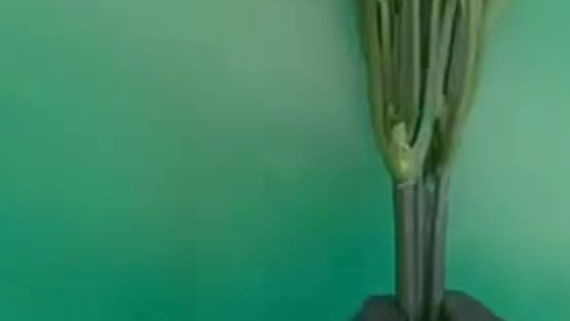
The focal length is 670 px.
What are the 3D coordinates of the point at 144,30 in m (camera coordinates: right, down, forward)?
(-0.026, -0.024, 0.133)

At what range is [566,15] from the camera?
121mm

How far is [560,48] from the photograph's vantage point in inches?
4.79

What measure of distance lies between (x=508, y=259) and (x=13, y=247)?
0.093m

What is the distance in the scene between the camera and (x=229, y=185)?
0.424 ft

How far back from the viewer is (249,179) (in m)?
0.129

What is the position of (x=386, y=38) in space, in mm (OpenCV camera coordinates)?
(16, -19, 104)

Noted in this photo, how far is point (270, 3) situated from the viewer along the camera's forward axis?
12.9 centimetres

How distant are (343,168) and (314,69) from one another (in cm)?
1.9

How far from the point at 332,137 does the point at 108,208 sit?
45mm

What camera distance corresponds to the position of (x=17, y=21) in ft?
0.443

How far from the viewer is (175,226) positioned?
0.130 metres

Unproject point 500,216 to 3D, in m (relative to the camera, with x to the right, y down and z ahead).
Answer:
(0.041, 0.010, 0.122)

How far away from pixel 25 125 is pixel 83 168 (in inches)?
0.54

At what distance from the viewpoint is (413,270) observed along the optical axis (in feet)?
0.329

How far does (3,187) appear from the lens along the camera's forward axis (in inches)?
5.21

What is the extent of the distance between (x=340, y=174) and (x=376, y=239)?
14mm

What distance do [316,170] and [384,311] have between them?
0.136 feet
